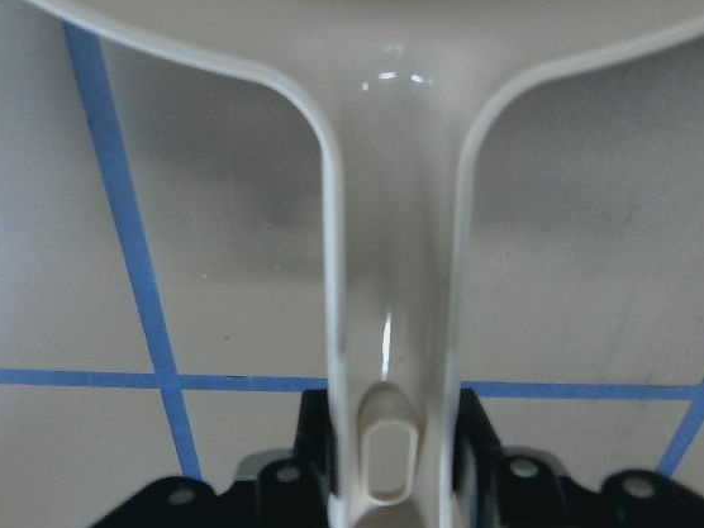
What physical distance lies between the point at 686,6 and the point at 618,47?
20 mm

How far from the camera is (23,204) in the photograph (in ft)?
0.672

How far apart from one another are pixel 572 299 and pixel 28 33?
204 millimetres

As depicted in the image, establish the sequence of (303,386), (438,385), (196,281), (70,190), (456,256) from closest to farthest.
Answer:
(438,385), (456,256), (70,190), (196,281), (303,386)

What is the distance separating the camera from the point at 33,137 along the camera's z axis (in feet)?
0.623

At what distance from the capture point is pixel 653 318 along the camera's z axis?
0.765 feet

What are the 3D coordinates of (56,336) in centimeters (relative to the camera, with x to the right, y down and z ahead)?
(-12.2, 3.0, 24.3)

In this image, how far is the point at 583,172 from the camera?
19.6 centimetres

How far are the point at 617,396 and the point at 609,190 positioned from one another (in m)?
0.108

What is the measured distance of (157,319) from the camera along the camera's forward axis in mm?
237

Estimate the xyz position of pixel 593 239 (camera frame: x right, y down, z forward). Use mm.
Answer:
(86, -9, 211)

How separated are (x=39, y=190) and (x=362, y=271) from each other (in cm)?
11.7

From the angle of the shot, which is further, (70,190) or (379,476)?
(70,190)

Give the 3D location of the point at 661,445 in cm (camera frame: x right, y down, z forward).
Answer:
(14.8, 8.6, 28.1)

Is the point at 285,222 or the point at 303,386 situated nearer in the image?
the point at 285,222

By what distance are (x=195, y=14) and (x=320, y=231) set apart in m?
0.080

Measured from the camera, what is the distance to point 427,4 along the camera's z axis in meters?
0.163

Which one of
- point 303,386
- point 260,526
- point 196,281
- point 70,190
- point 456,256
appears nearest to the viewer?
point 260,526

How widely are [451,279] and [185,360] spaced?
5.11 inches

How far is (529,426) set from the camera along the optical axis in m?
0.274

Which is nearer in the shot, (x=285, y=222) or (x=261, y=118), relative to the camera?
(x=261, y=118)

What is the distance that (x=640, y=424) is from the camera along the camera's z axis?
272 millimetres

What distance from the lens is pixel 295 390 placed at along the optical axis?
0.855ft
